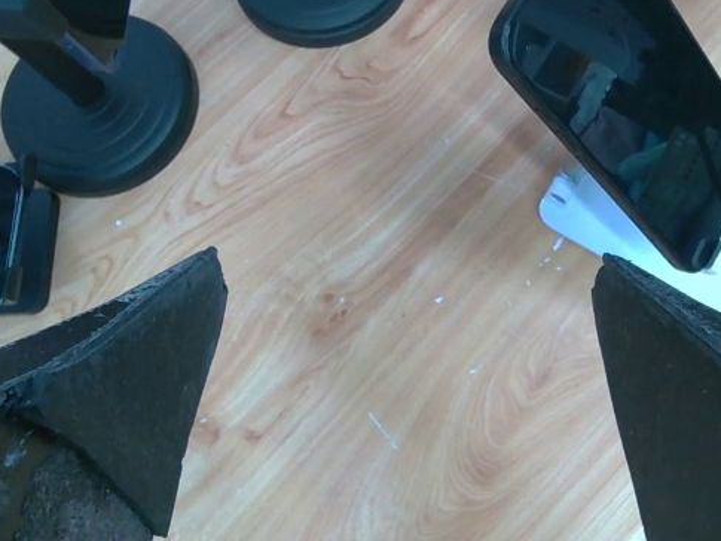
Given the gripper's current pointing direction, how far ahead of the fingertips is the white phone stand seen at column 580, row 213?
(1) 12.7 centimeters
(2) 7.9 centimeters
(1) 12.7 centimeters
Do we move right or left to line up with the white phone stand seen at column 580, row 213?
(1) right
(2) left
(1) right
